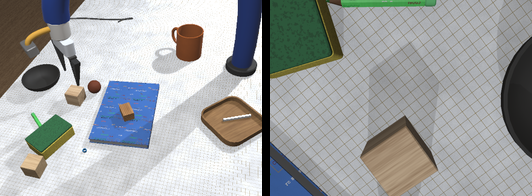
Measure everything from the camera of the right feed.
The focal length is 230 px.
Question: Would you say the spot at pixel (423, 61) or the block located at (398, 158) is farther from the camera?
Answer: spot at pixel (423, 61)

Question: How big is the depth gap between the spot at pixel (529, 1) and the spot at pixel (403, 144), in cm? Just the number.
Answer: 2.8

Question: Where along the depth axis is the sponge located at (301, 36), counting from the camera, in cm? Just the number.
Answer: 16.0

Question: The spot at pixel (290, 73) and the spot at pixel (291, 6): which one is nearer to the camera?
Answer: spot at pixel (291, 6)

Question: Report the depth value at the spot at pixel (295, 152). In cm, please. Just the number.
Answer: 21.0

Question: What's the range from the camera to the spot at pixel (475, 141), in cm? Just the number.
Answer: 20.9

